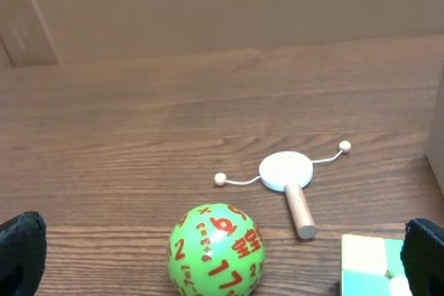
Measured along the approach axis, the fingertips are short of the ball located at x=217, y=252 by 0.08 m.
